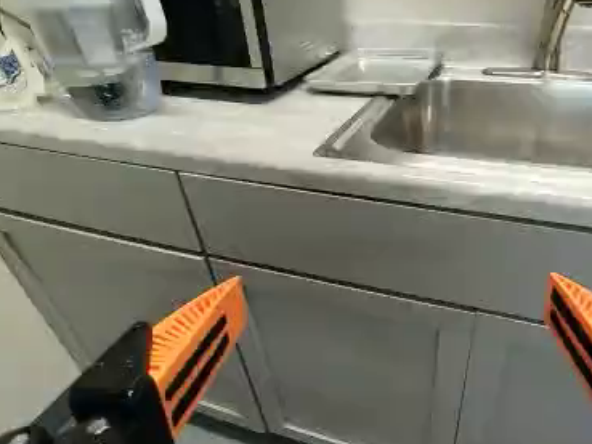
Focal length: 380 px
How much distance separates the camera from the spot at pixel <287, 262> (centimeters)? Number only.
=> 61.0
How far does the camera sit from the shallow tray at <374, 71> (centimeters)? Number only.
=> 81.9
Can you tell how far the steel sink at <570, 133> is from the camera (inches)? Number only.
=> 26.8
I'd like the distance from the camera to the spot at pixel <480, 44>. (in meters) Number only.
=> 0.800
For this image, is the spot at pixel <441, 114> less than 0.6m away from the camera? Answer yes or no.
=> No
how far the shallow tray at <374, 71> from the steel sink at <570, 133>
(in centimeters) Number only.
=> 44.4
